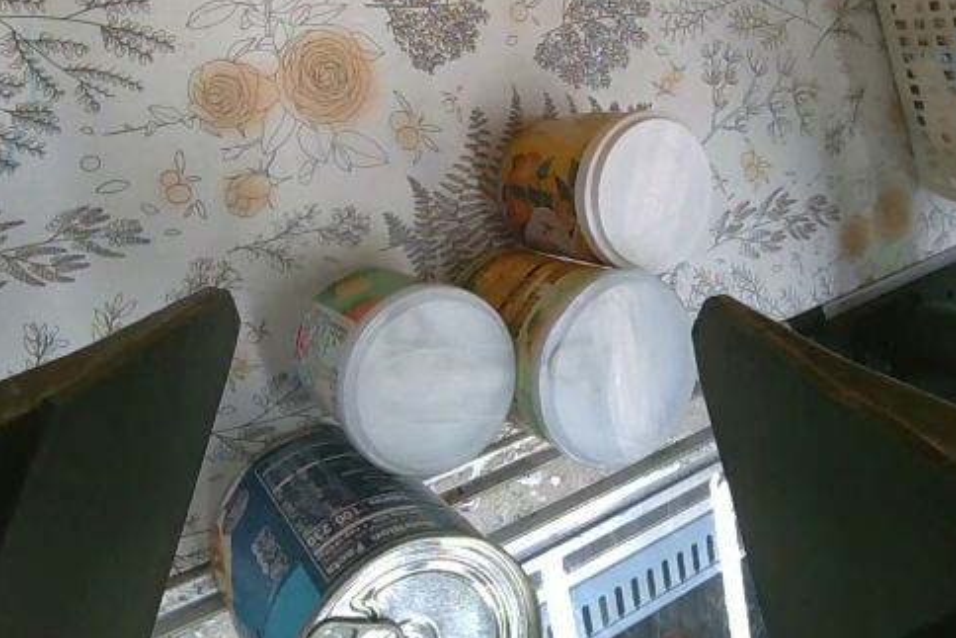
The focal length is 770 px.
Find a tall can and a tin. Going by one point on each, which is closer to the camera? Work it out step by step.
Tall can: at (348, 573), depth ~ 21.6 cm
Tin: at (405, 358), depth ~ 26.3 cm
Comparison: 21.6 < 26.3
Answer: tall can
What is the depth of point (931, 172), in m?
0.494
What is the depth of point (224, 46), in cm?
29.5
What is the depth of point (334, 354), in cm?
27.1
